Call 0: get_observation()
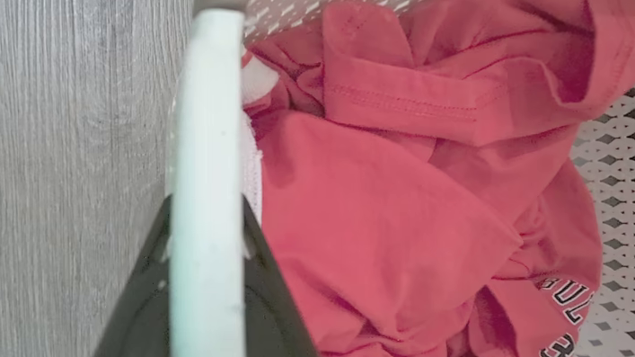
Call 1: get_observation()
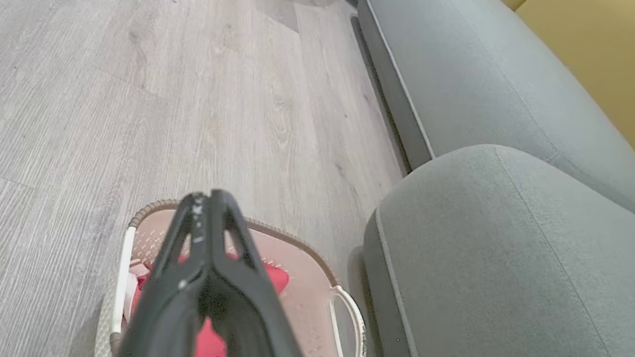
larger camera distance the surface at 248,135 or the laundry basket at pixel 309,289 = The surface at 248,135
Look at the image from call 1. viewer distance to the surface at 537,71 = 122 cm
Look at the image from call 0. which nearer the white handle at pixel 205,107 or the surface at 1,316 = The white handle at pixel 205,107
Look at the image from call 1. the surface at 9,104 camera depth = 60 cm
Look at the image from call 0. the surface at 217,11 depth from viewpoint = 8 cm
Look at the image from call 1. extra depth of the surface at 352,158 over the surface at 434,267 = 44 cm
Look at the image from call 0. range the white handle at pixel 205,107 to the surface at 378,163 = 13 cm
